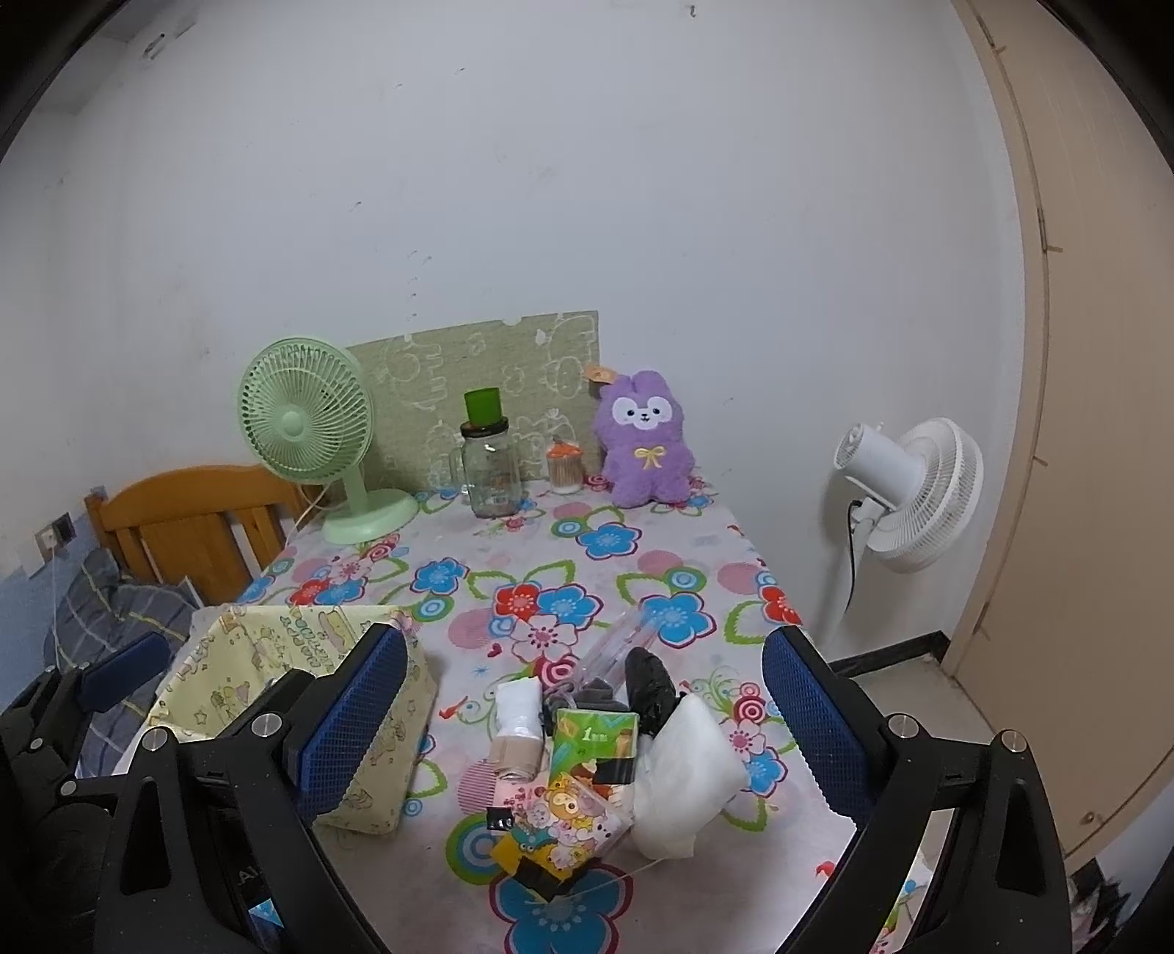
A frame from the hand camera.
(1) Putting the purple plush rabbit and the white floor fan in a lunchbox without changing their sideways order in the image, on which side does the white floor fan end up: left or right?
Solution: right
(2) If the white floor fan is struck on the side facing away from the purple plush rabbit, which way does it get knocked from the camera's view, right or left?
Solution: left
